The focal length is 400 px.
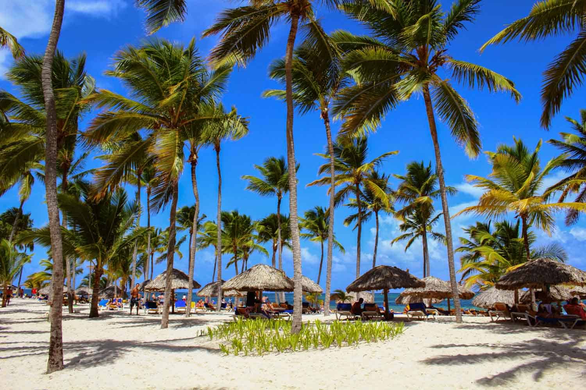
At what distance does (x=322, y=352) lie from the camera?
805 centimetres

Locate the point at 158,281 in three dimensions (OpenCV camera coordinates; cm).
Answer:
(-733, 473, 2206)

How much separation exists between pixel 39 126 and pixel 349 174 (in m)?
15.8

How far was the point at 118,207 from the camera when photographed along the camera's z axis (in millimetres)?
17875

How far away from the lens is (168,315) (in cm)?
1347

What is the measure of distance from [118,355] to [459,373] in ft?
21.2

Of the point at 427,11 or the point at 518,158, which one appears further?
the point at 518,158

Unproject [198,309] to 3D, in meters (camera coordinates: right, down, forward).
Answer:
(-6.07, 7.38, 26.00)

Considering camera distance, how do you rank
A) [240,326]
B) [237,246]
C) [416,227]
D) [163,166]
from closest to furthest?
[240,326] → [163,166] → [416,227] → [237,246]

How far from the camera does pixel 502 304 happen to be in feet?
50.7

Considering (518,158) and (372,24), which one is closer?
(372,24)

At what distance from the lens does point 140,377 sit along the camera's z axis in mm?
6688

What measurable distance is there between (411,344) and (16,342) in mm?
9757

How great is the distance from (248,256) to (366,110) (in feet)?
102

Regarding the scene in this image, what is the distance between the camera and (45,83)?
7398mm

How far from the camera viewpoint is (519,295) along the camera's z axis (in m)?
20.7

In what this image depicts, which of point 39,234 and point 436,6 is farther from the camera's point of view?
point 39,234

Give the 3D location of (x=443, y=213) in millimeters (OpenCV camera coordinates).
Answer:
(5248, 633, 14078)

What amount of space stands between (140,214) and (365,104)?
457 inches

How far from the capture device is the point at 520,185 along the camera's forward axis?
641 inches

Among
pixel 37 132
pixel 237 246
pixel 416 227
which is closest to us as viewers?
pixel 37 132

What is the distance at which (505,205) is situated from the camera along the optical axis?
1532 cm

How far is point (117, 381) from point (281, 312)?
1484 centimetres
